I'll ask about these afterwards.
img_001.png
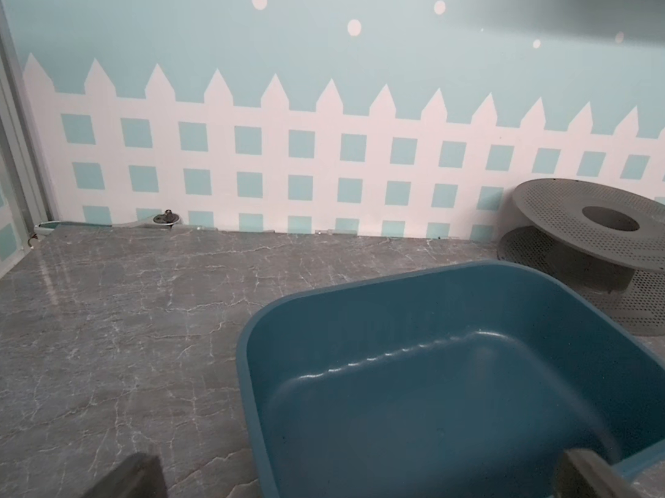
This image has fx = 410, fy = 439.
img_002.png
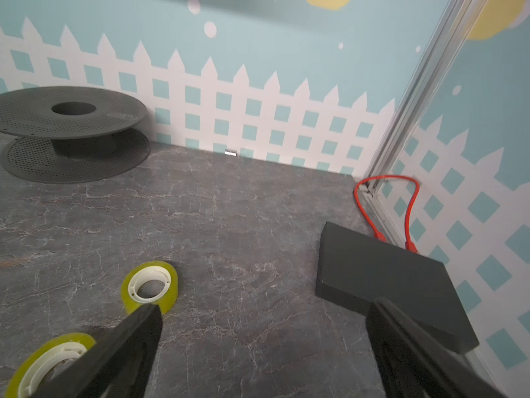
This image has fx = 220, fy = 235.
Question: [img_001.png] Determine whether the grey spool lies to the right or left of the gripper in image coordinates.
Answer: right

